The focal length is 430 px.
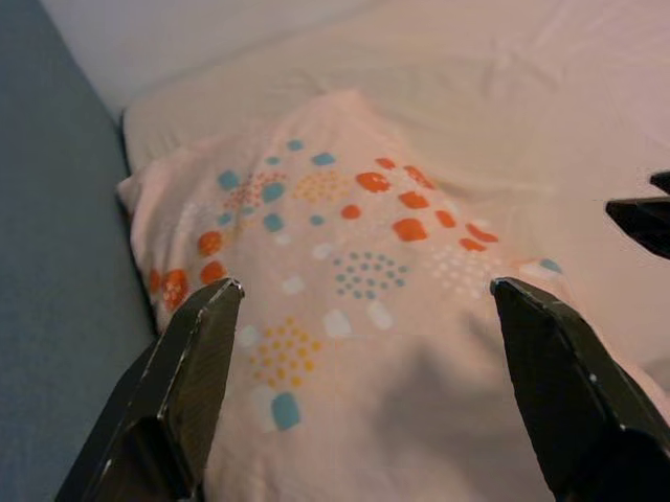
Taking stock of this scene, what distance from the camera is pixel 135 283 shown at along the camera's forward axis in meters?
0.465

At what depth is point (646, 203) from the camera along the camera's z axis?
0.254 m

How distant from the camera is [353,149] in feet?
1.652

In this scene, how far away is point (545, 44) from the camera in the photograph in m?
0.795

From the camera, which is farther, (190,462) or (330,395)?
(330,395)

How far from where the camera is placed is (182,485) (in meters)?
0.074

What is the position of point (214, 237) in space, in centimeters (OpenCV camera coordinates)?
(-12.9, -1.4, 44.6)

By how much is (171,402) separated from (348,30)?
95.5cm

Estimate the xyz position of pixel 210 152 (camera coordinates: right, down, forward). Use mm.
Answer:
(-169, -132, 567)

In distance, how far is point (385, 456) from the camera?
295mm

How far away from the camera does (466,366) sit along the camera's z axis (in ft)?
1.060

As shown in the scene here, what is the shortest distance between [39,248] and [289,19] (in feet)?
2.482

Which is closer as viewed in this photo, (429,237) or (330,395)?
(330,395)

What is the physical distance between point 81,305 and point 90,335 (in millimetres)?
23

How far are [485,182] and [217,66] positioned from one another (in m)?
0.597

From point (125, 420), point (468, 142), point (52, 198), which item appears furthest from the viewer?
point (468, 142)

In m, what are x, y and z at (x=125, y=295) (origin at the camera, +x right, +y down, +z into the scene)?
(-0.205, 0.042, 0.410)

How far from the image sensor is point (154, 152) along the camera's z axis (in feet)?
2.498

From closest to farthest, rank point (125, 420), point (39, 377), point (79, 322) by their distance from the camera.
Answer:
point (125, 420) < point (39, 377) < point (79, 322)

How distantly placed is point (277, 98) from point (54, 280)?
0.611 meters

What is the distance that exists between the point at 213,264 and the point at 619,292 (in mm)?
451

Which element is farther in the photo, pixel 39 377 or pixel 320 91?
pixel 320 91

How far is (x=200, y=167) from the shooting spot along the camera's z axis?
1.795 feet
